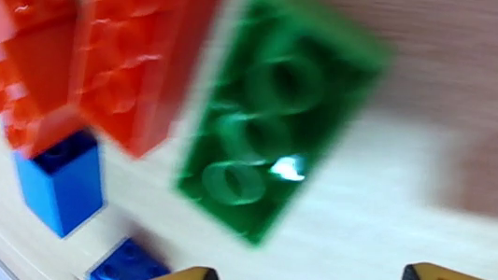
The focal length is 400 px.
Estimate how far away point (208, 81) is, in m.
0.12
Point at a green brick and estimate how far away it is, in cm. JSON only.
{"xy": [277, 109], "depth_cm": 8.5}
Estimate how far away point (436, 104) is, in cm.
9.5
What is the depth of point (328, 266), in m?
0.12
